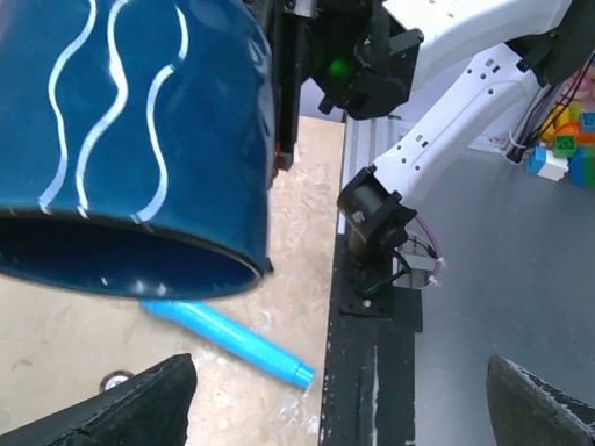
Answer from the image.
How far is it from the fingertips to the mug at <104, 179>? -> Distance is 7.9 centimeters.
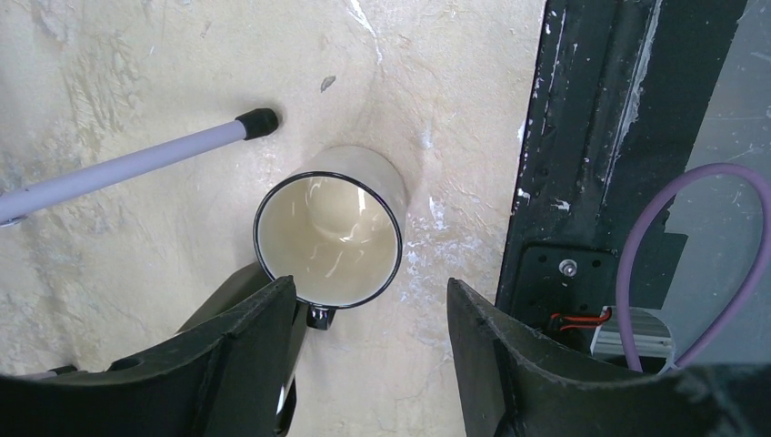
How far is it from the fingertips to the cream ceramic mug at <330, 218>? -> Distance is 17.4 centimeters.
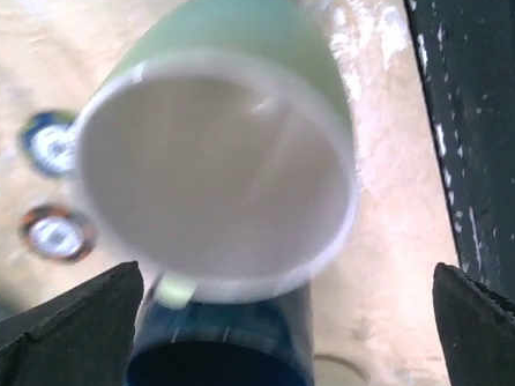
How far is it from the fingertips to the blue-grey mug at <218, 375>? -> Distance is 14.6 centimeters.
